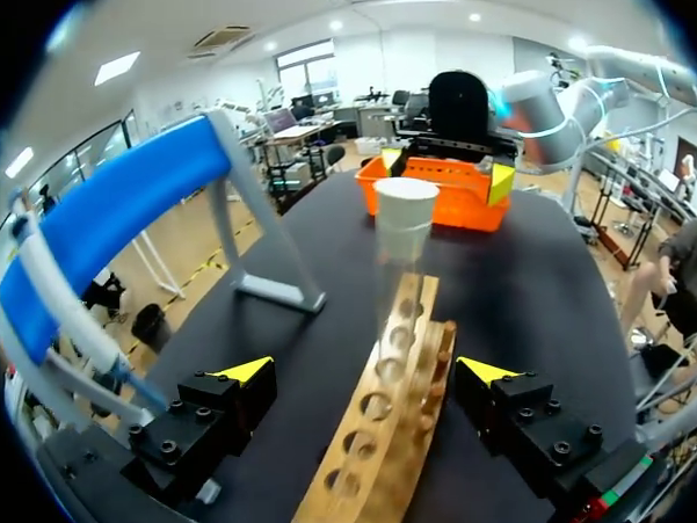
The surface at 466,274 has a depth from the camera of 33.9cm.
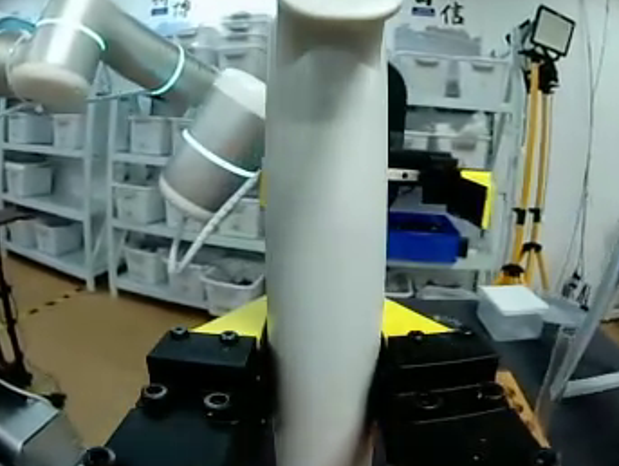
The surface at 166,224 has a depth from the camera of 222.5cm.
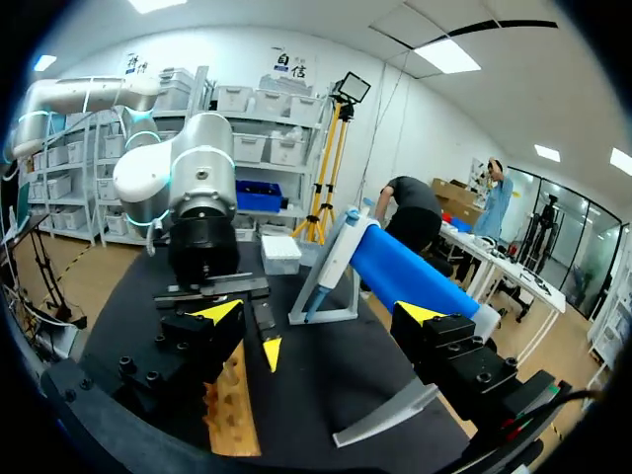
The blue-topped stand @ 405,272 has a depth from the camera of 21.3cm.
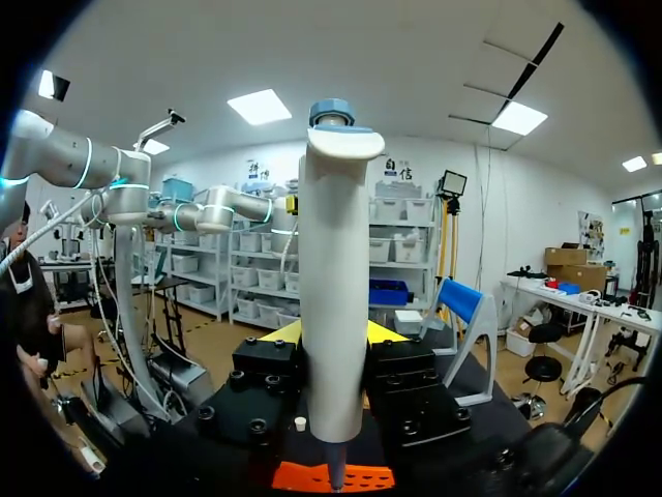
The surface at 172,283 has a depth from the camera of 136.4cm.
